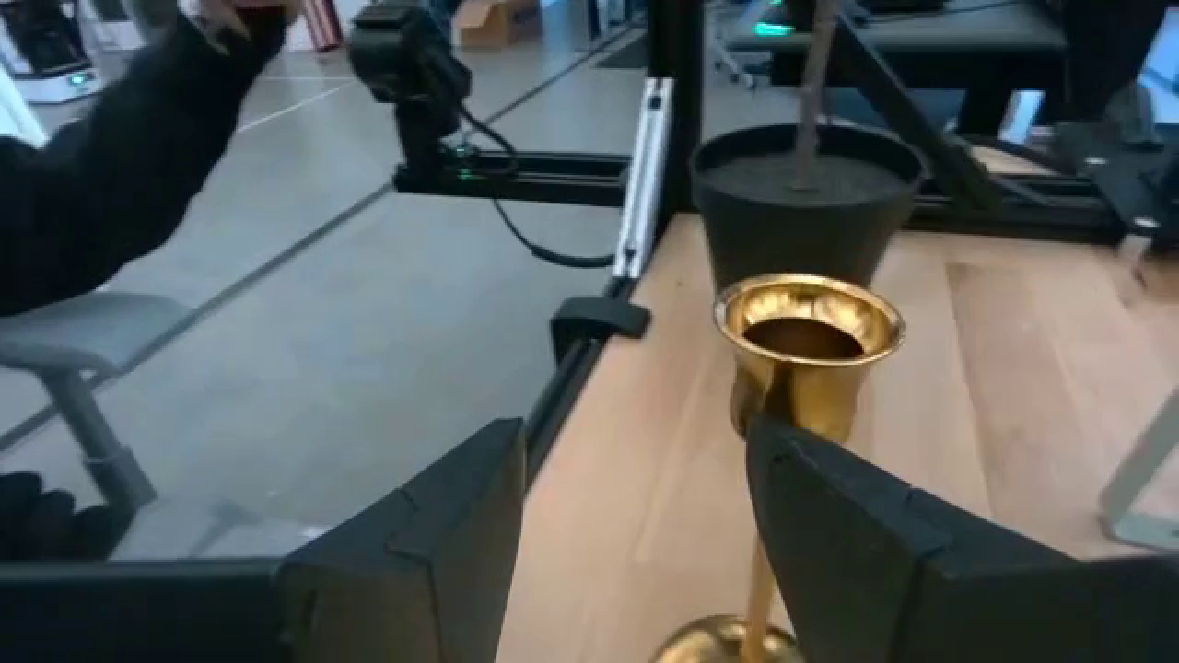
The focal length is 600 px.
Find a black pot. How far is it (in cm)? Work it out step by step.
Location: (780, 231)
Edge pixels: (698, 209), (912, 201)
Size in pixels = √((912 - 698)² + (209 - 201)²) = 214 px
True size ≈ 10.2 cm
Distance from the camera = focal length × true size / size in pixels = 600 × 10.2 / 214 = 28.6 cm
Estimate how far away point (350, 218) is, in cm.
253.8
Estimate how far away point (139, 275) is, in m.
2.301
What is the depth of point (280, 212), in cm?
266.7
